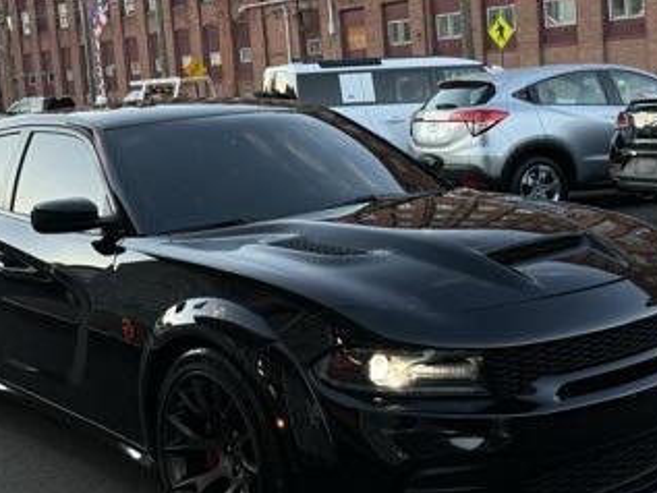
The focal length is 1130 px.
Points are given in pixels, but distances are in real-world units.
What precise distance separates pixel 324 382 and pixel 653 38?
115 ft

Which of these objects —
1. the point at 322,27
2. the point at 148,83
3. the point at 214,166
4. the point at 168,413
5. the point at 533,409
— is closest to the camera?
the point at 533,409

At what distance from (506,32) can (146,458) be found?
1039 inches

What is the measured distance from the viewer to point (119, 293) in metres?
4.21

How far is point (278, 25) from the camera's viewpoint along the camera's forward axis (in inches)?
1968

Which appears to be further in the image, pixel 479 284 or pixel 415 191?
pixel 415 191

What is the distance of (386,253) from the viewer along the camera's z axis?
3.72 metres

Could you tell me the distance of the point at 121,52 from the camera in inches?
2404

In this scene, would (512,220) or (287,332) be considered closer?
(287,332)

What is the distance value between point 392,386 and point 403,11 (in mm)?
41580

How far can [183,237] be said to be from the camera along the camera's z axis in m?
4.22

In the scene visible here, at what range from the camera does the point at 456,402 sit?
3.25 metres

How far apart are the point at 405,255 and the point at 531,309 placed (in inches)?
19.1

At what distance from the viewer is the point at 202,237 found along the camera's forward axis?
13.7ft

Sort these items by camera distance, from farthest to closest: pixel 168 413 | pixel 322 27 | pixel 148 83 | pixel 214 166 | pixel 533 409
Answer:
pixel 322 27
pixel 148 83
pixel 214 166
pixel 168 413
pixel 533 409

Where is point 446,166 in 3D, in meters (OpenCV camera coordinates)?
(1.28, -0.87, 12.28)

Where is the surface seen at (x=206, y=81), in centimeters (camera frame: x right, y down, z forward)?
(-405, -546, 3721)

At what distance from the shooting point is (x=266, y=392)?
11.3 feet

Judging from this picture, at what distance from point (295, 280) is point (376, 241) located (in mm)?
421

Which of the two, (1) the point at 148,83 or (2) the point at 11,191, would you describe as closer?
(2) the point at 11,191

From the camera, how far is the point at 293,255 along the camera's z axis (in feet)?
12.4

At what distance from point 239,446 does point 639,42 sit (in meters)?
35.2

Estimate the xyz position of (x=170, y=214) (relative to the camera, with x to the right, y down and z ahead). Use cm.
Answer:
(-61, -13, 440)
